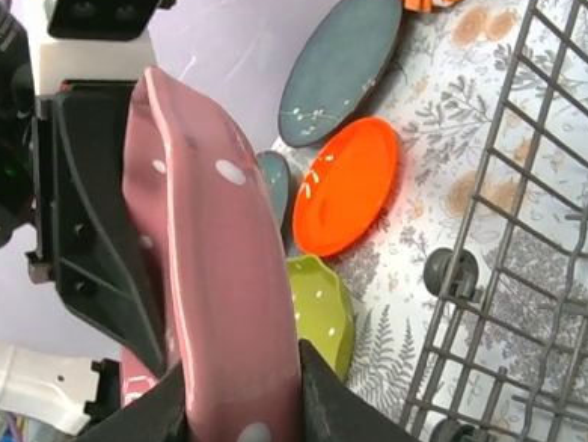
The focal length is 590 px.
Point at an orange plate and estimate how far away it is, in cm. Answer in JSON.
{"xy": [346, 184], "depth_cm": 60.5}
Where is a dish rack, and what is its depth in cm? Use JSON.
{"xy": [587, 335], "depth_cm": 34.0}
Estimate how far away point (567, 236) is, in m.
0.38
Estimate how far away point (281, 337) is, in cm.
11.3
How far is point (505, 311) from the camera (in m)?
0.40
